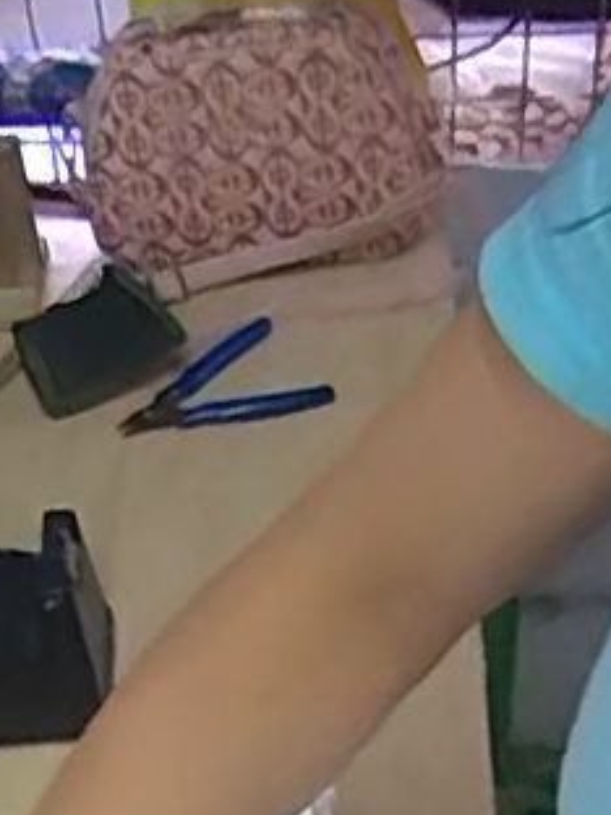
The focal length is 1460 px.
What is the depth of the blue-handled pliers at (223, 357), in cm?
86.7
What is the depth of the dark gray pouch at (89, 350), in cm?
88.5
